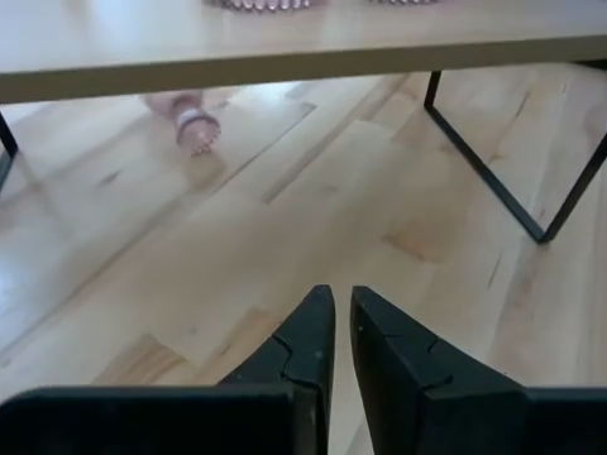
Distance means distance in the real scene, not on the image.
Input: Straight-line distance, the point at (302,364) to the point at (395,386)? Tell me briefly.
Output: Best guess: 1.8 centimeters.
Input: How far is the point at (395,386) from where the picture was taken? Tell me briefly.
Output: 7.0 centimeters or so.
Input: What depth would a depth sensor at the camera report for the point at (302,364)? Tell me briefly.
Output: It's roughly 6.4 centimeters from the lens.
